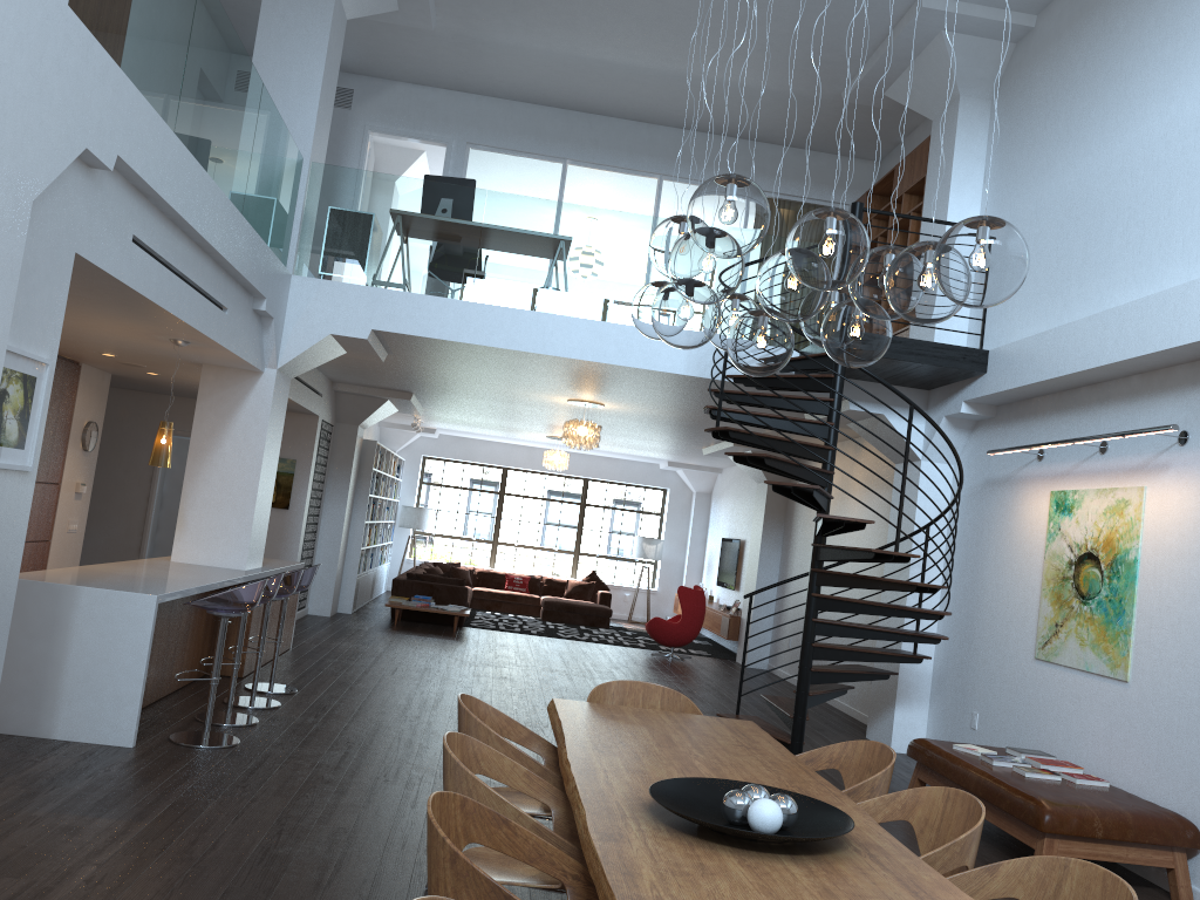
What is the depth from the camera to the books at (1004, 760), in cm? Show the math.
Edge pixels: (980, 758), (1029, 764)
Real size across the line of sight ≈ 30.2 cm
Size in pixels = sqrt((1029 - 980)^2 + (764 - 758)^2) = 49 px
Focal length ≈ 1040 px
Depth = focal length * real size / size in pixels = 1040 * 30.2 / 49 = 641.0 cm
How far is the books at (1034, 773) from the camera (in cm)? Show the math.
Edge pixels: (1012, 770), (1061, 778)
Real size across the line of sight ≈ 29.9 cm
Size in pixels = sqrt((1061 - 1012)^2 + (778 - 770)^2) = 50 px
Depth = focal length * real size / size in pixels = 1040 * 29.9 / 50 = 621.9 cm
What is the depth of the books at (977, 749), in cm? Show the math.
Edge pixels: (953, 744), (997, 754)
Real size across the line of sight ≈ 29.5 cm
Size in pixels = sqrt((997 - 953)^2 + (754 - 744)^2) = 45 px
Depth = focal length * real size / size in pixels = 1040 * 29.5 / 45 = 681.8 cm
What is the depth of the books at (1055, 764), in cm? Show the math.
Edge pixels: (1028, 761), (1083, 768)
Real size across the line of sight ≈ 34.7 cm
Size in pixels = sqrt((1083 - 1028)^2 + (768 - 761)^2) = 55 px
Depth = focal length * real size / size in pixels = 1040 * 34.7 / 55 = 656.1 cm
